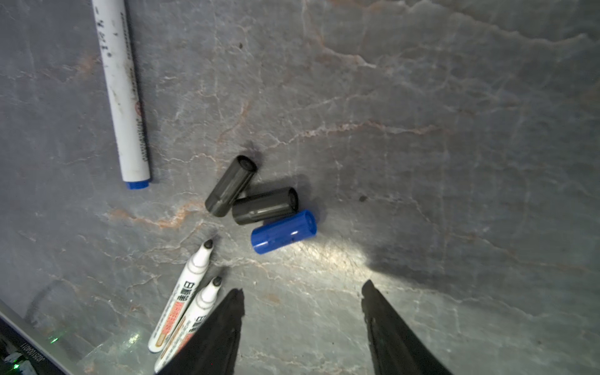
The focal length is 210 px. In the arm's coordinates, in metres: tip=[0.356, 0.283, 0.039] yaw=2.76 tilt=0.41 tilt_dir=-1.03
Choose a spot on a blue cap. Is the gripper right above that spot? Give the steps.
Blue cap: at (288, 231)
Spot straight below the gripper: (316, 266)
Gap right in the picture ~ -0.012 m
Gap up in the picture ~ 0.023 m
Picture right, in the arm's axes = (cos(yaw), sin(yaw)) = (cos(2.76), sin(2.76)) = (-0.928, 0.372)
Picture up, in the arm's axes = (-sin(yaw), cos(yaw)) = (-0.372, -0.928)
Move = gap right * picture right + gap up * picture up = -0.012 * (-0.928, 0.372) + 0.023 * (-0.372, -0.928) = (0.003, -0.026) m
New position = tip + move = (0.356, 0.283) + (0.003, -0.026) = (0.359, 0.257) m
Length of the move = sqrt(0.003**2 + (-0.026)**2) = 0.026 m
Lined up (within 0.02 m)? 0.026 >= 0.02, so no
